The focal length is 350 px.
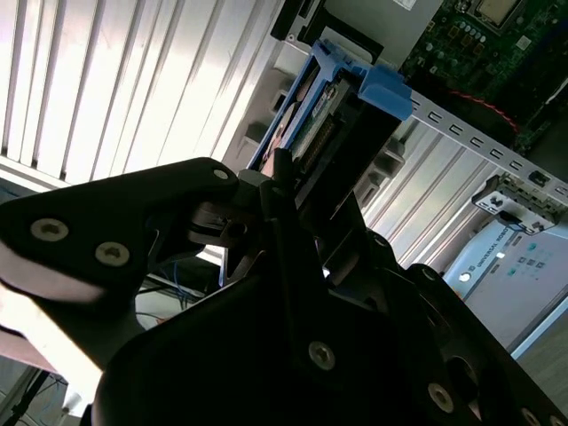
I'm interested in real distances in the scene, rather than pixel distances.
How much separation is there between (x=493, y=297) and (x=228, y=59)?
1.755 feet

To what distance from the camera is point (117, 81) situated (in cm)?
43.0

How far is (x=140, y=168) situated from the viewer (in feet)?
1.617

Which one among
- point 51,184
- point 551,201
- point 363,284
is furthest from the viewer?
point 51,184

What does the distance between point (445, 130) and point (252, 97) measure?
9.61 inches

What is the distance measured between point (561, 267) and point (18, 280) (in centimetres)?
67.2

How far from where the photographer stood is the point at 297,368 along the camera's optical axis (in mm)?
63

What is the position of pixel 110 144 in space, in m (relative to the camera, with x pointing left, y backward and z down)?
(0.233, -0.473, -0.090)

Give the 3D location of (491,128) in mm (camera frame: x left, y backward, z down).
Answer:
(-176, -294, -70)

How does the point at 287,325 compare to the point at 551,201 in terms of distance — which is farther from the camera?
the point at 551,201

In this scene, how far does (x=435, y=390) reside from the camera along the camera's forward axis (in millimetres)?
69

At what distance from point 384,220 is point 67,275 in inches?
19.66

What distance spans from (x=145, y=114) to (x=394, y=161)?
324 millimetres

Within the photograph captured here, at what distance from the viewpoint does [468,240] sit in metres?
0.537

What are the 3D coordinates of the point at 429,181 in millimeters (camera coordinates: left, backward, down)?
(-207, -492, -41)

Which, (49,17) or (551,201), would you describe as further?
(49,17)

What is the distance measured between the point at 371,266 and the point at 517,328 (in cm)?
66.7

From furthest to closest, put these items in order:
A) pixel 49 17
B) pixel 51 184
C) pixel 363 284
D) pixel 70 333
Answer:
1. pixel 51 184
2. pixel 49 17
3. pixel 363 284
4. pixel 70 333

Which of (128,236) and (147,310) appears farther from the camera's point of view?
(147,310)

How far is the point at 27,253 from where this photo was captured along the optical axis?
64mm

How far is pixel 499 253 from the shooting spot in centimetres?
51.2

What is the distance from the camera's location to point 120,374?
0.055 meters

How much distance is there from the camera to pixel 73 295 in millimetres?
66
